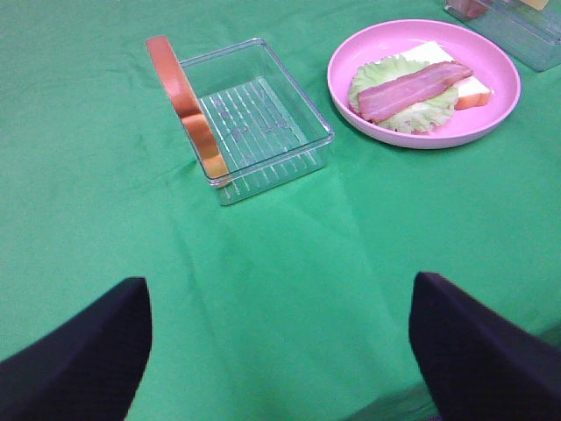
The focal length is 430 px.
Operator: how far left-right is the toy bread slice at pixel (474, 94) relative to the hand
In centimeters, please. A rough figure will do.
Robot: 22 centimeters right
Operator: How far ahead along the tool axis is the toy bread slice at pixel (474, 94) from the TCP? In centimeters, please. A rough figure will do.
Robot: 38 centimeters
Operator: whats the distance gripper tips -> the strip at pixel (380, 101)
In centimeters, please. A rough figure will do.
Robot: 38 centimeters
